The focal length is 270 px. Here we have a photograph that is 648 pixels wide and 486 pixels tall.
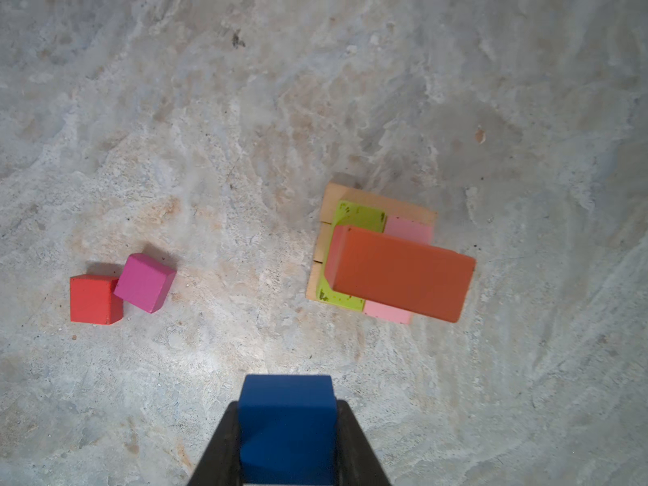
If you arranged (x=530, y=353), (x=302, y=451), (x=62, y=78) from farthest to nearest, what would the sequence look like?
(x=530, y=353)
(x=62, y=78)
(x=302, y=451)

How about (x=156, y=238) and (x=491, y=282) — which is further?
(x=491, y=282)

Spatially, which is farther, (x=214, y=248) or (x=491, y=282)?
(x=491, y=282)

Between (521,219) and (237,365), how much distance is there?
0.228 metres

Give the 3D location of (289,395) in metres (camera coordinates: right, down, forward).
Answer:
(-0.011, 0.045, 0.083)

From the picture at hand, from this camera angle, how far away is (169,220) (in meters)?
0.189

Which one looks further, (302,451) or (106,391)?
(106,391)

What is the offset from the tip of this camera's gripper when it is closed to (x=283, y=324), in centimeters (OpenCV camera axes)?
(-1.8, 0.1, 11.1)

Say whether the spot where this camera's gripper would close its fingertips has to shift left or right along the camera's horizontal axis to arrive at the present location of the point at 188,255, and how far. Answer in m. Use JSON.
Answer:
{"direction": "left", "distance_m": 0.088}

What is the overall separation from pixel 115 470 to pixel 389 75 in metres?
0.352

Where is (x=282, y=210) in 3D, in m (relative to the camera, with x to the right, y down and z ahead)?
(-0.032, -0.021, 0.196)

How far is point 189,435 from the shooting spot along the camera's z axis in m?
0.197

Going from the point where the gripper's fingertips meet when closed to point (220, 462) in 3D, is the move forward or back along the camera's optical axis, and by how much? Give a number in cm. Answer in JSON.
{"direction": "back", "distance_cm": 2.9}

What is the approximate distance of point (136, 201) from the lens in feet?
0.609

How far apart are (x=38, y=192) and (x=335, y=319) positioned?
0.237m

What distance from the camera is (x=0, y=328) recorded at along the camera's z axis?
17.8 cm

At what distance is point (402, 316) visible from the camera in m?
0.178

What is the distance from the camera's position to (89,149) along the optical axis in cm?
18.0

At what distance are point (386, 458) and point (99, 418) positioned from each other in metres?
0.233

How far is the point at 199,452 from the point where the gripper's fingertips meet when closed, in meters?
0.172

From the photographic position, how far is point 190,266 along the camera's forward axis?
192 mm

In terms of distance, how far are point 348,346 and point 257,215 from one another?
0.114 meters

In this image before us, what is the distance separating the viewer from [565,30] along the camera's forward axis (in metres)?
0.210

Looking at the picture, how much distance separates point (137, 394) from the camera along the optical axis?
0.628 ft

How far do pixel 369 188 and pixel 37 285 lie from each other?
259 millimetres

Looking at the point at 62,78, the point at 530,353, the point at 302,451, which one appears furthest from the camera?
the point at 530,353

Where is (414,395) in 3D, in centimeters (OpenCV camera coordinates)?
(6.8, 11.0, 21.3)
